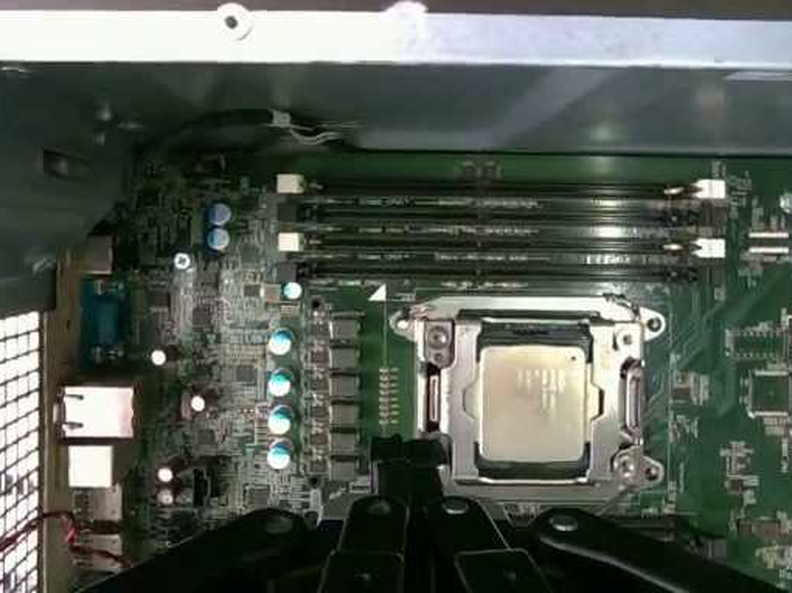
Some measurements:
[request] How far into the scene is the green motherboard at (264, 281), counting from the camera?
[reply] ~22.9 centimetres
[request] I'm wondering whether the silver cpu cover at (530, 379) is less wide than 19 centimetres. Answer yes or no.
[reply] Yes
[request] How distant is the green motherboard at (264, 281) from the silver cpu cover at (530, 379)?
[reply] ~10.3 centimetres
